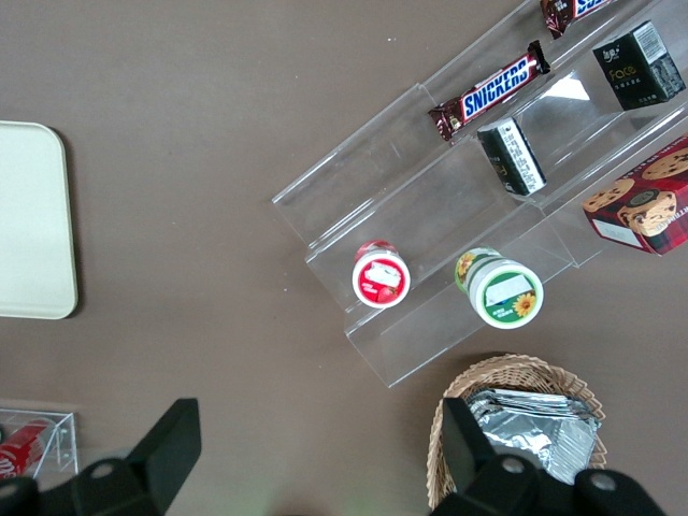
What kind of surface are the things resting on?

A plain grey-brown tabletop

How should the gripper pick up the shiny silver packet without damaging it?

Gently, with a light squeeze

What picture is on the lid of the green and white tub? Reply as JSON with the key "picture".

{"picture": "yellow flower"}

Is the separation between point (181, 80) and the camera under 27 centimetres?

Nope.

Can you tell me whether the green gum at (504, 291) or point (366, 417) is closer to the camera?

The green gum at (504, 291).

